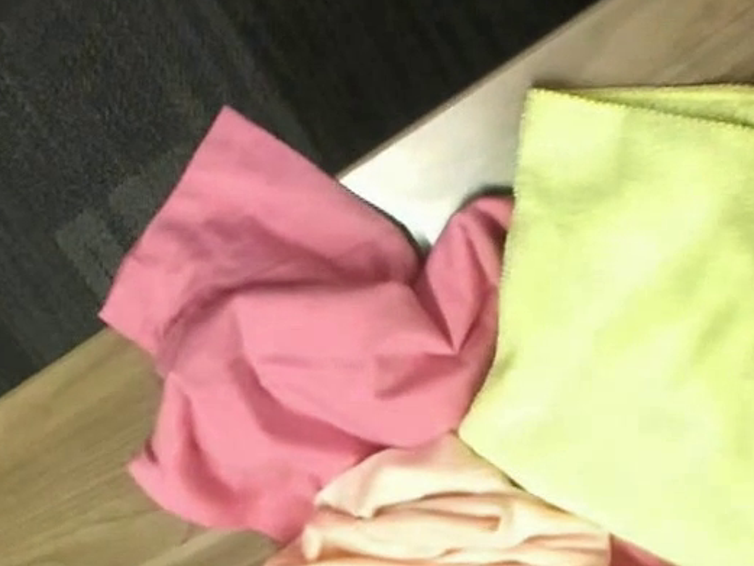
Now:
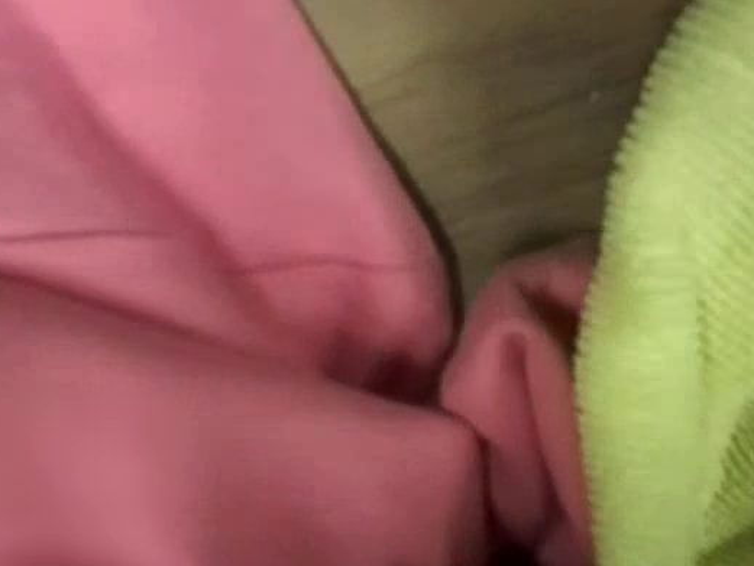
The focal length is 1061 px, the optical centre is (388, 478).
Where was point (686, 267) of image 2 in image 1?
[516, 221]
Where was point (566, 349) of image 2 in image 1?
[496, 257]
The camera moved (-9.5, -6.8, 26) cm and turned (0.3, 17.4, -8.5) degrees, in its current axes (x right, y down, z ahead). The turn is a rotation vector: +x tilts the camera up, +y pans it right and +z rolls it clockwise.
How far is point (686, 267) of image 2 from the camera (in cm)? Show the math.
In image 1: (516, 221)
Lens distortion: small
Corrected for the turn = (516, 221) rotated by (-0.3, -17.4, 8.5) degrees = (229, 224)
Shift in x = 229 - 686 = -457 px
Pixels from centre = 229 - 388 = -159 px
Depth = (focal length * move right - pixels from centre * move ahead) / shift = (1061 * (-9.5) - (-159) * 26) / (-457) = (-10079.5 - (-4134)) / (-457) = -5945.5 / (-457) = 13.0 cm
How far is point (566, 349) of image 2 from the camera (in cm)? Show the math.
In image 1: (496, 257)
Lens distortion: small
Corrected for the turn = (496, 257) rotated by (-0.3, -17.4, 8.5) degrees = (204, 255)
Shift in x = 204 - 566 = -362 px
Pixels from centre = 204 - 388 = -184 px
Depth = (focal length * move right - pixels from centre * move ahead) / shift = (1061 * (-9.5) - (-184) * 26) / (-362) = (-10079.5 - (-4784)) / (-362) = -5295.5 / (-362) = 14.6 cm
